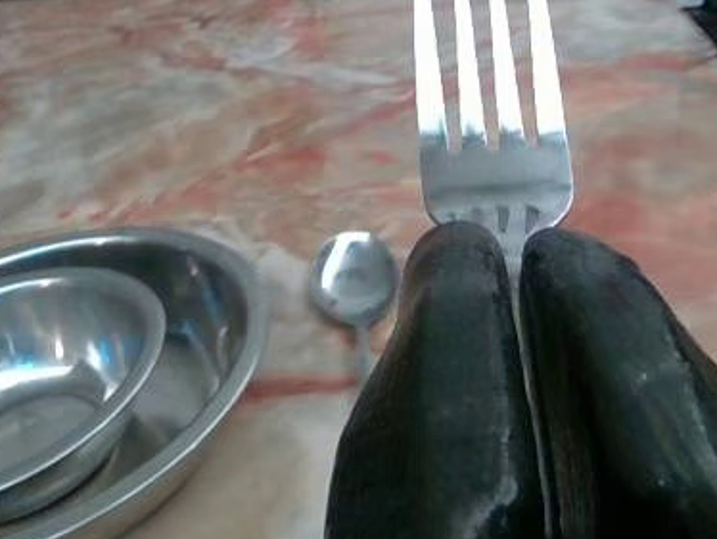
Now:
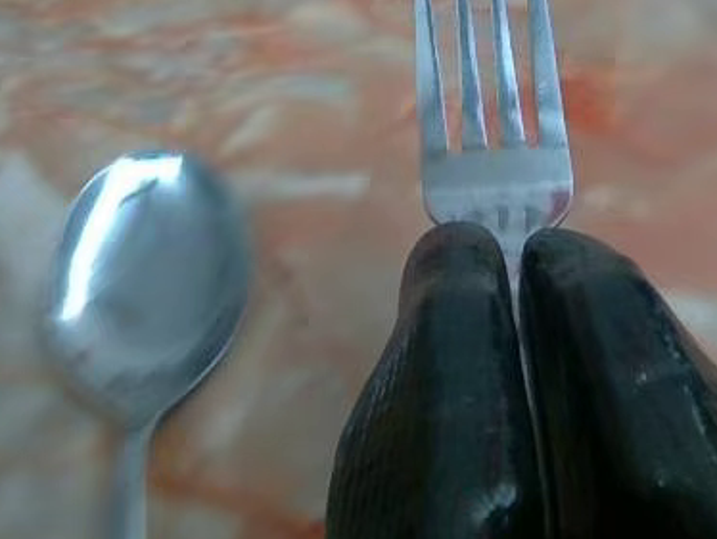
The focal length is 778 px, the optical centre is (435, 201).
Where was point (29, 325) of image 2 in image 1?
[301, 300]
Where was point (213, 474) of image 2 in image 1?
hidden
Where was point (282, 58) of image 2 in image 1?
[399, 202]
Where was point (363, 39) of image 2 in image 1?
hidden
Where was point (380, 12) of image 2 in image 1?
hidden
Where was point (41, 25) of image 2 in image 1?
[268, 190]
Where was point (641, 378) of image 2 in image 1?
on the gripper
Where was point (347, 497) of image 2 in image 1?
on the gripper
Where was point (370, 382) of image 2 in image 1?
on the gripper
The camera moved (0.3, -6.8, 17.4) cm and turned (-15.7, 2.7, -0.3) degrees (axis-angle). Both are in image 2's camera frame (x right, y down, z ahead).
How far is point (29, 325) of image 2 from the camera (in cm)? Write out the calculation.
In image 1: (301, 300)
Lens distortion: small
With the camera's turn undone = (301, 300) rotated by (15.7, -2.7, 0.3) degrees = (262, 85)
Parallax in y = 85 - 325 = -240 px
Pixels from centre = 85 - 201 = -116 px
Depth = (focal length * move down - pixels from centre * move ahead) / parallax = (778 * (-6.8) - (-116) * 17.4) / (-240) = (-5290.4 - (-2018.4)) / (-240) = -3272 / (-240) = 13.6 cm
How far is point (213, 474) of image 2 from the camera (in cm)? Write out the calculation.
In image 1: hidden, so can't triangulate
Depth by eye ~ 11.6 cm
